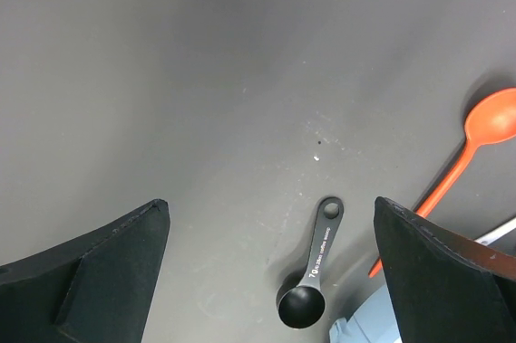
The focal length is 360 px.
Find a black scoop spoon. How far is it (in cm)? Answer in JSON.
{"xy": [302, 305], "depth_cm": 28.0}
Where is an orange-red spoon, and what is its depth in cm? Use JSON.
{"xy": [505, 113], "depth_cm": 22.8}
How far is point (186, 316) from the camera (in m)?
0.298
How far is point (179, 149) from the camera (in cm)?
23.5
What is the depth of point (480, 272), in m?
0.074
